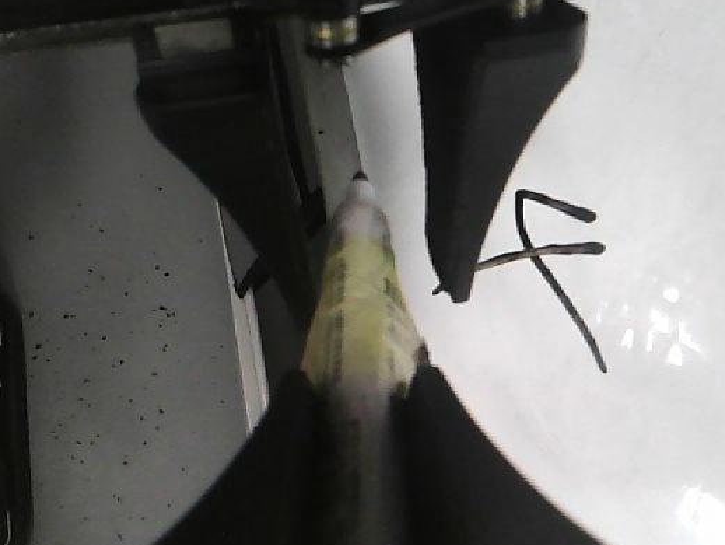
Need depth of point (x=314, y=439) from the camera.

Point (x=314, y=439) sits 9.6 cm from the camera.

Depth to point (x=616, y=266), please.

The distance between the lens and point (x=616, y=266) is 24.7 cm.

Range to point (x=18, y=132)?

The picture puts point (x=18, y=132) at a depth of 105.9 cm.

